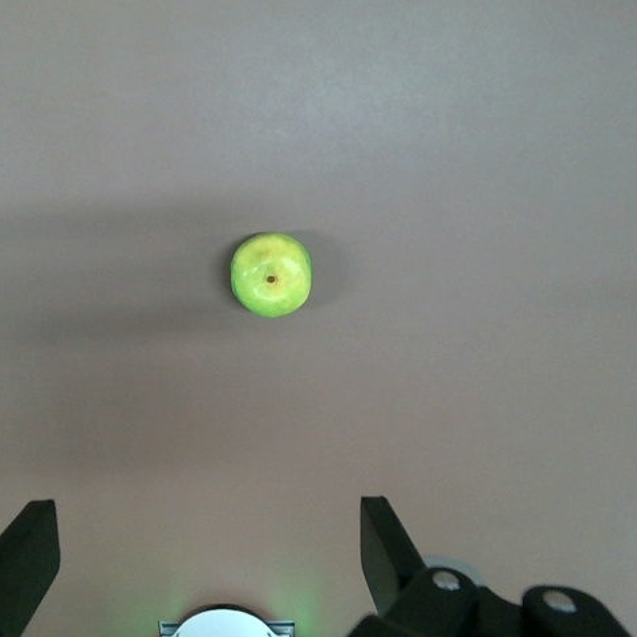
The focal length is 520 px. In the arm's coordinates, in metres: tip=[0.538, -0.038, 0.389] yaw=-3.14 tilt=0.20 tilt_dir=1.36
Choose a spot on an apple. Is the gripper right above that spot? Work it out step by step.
Apple: pixel (271, 275)
Where the gripper would land: (242, 275)
Offset right in the picture ≈ 0.027 m
Offset up in the picture ≈ 0.001 m
Picture right, in the arm's axes = (cos(yaw), sin(yaw)) = (cos(-3.14), sin(-3.14)) = (-1.000, -0.002)
Picture up, in the arm's axes = (-sin(yaw), cos(yaw)) = (0.002, -1.000)
Move = offset right · picture right + offset up · picture up = 0.027 · (-1.000, -0.002) + 0.001 · (0.002, -1.000) = (-0.027, -0.001) m
Goal = tip + move = (0.538, -0.038) + (-0.027, -0.001) = (0.511, -0.039) m
Distance to move = √((-0.027)² + (-0.001)²) = 0.027 m
Lined up (within 0.02 m)? 0.027 ≥ 0.02, so no
